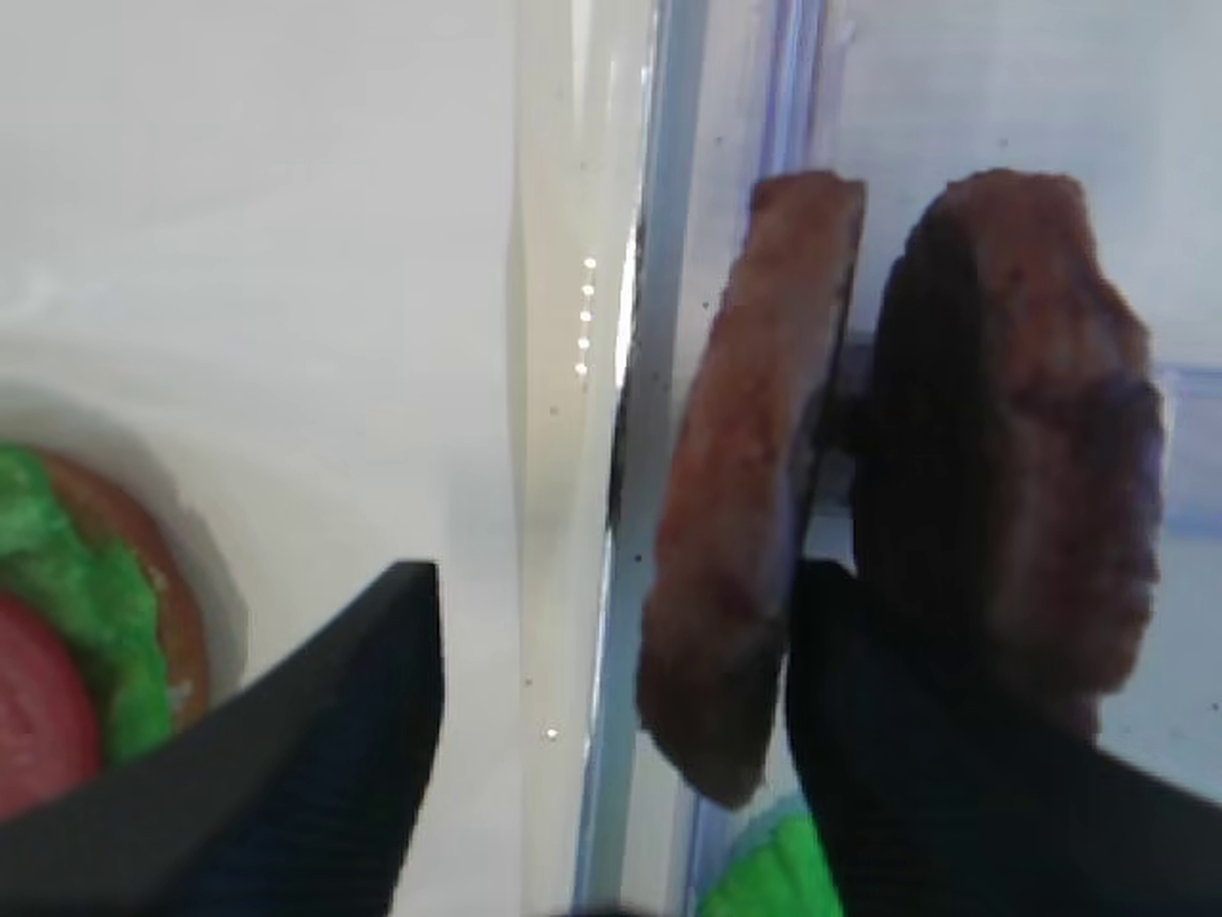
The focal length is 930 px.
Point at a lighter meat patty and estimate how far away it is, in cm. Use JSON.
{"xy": [736, 575], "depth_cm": 10.1}
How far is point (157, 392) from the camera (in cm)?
20.1
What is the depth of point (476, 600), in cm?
20.4
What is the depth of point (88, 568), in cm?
18.5
